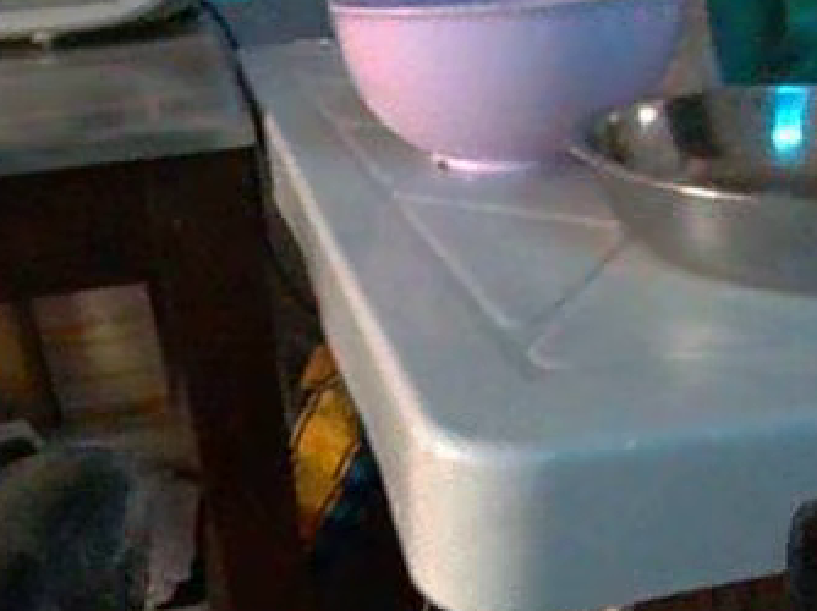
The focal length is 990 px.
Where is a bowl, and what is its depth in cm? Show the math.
Pixel: (487, 74)
Edges: (356, 86), (668, 62)
Size in pixels = √((668 − 356)² + (86 − 62)²) = 313 px
Actual size ≈ 12.3 cm
Distance from the camera = focal length × actual size / size in pixels = 990 × 12.3 / 313 = 38.9 cm
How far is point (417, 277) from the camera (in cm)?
29.4
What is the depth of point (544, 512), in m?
0.201
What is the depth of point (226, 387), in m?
0.668
